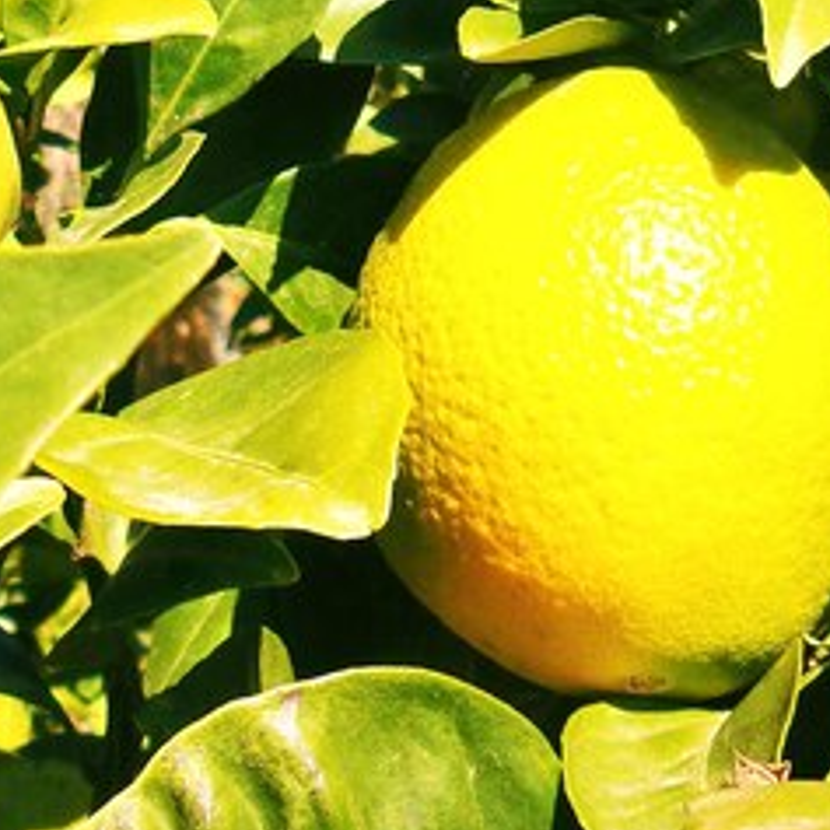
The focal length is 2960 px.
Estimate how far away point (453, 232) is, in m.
0.40
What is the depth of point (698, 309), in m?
0.39
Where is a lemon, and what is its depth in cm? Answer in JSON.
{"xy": [635, 386], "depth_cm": 38.8}
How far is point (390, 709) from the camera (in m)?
0.38
